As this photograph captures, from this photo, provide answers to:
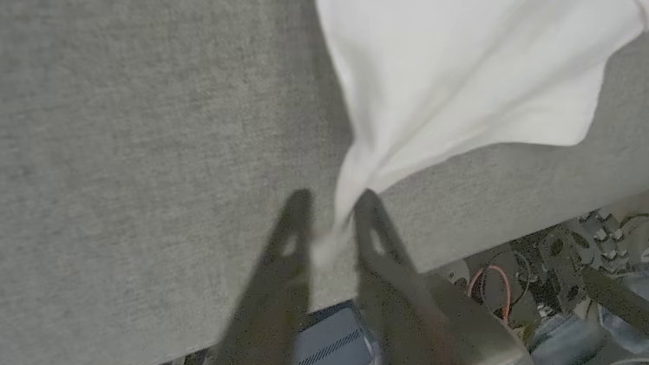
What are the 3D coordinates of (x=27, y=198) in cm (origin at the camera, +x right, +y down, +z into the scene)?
(-7.0, 0.4, 9.9)

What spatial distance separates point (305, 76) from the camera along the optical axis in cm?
11.2

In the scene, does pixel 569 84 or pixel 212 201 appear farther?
pixel 569 84

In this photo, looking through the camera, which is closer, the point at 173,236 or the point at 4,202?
the point at 4,202

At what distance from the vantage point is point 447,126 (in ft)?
0.408

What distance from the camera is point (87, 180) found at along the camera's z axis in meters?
0.103

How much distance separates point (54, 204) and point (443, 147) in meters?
0.106

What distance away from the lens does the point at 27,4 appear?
0.269 feet

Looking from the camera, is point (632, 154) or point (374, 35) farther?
point (632, 154)

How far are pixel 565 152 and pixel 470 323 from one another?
0.268 m

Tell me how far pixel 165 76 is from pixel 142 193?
0.032 metres

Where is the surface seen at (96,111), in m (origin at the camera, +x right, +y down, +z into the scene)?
(-0.052, -0.016, 0.096)

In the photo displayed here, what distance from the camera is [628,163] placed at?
206 millimetres

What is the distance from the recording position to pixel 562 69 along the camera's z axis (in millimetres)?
131

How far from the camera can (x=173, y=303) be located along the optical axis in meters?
0.133

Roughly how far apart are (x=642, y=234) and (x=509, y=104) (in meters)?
0.972

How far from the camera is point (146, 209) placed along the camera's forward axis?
11.2cm

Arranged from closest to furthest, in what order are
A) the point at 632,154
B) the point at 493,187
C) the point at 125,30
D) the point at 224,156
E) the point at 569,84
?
the point at 125,30
the point at 224,156
the point at 569,84
the point at 493,187
the point at 632,154

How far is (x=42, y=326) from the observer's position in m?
0.119

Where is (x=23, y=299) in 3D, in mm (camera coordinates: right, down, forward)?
(-79, 31, 112)

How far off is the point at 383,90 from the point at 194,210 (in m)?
0.061

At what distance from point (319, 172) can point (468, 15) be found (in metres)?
0.060

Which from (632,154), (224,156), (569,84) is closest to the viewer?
(224,156)
